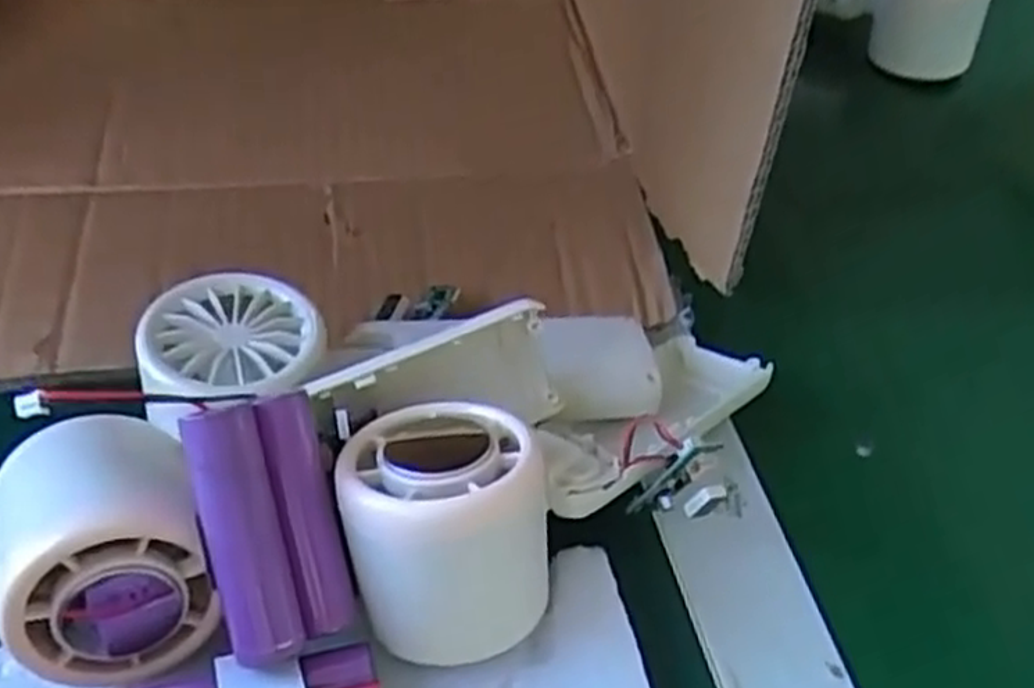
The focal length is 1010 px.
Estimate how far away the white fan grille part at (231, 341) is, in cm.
30.7
